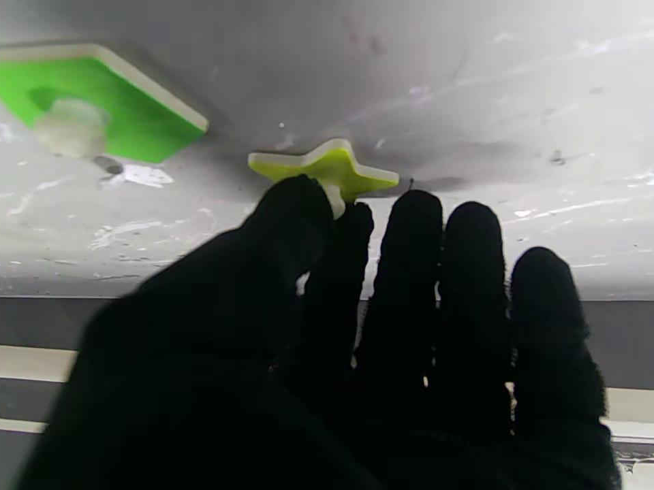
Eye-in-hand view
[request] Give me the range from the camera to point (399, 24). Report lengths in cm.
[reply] 6.2 centimetres
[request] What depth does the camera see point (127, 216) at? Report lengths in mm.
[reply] 167 millimetres
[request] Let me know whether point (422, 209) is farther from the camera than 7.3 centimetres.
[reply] Yes
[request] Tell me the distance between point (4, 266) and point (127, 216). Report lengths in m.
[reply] 0.226 metres
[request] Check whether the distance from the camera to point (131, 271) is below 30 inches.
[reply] Yes
